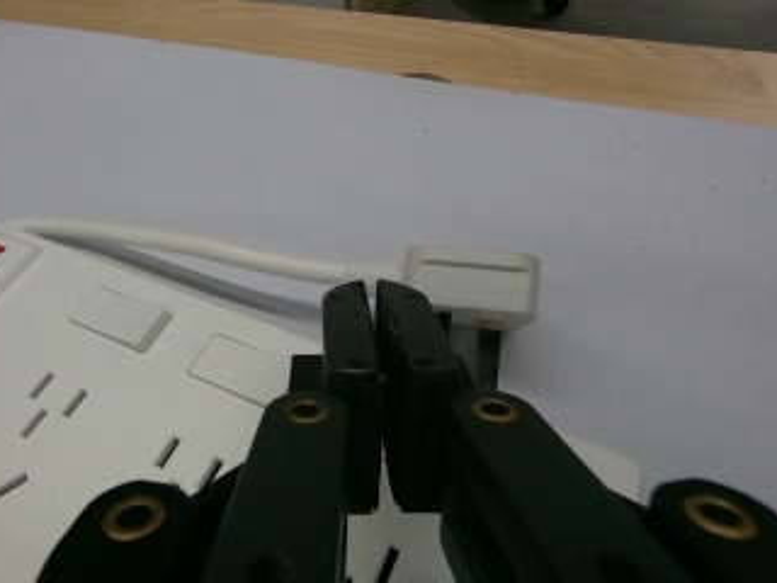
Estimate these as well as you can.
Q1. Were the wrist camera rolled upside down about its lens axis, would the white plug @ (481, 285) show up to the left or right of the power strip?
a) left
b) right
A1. a

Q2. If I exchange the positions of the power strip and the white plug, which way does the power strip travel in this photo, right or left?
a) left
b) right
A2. b

